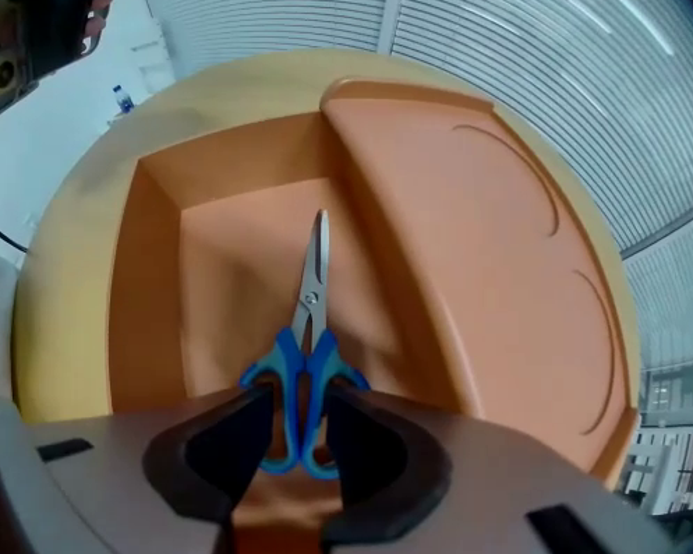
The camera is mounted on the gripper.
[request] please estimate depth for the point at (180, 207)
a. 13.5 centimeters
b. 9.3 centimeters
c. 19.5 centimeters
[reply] a.
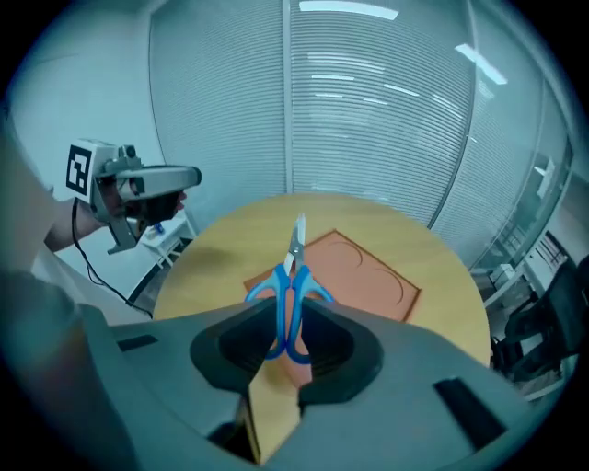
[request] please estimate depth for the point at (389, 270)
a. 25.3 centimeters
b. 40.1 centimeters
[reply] a.
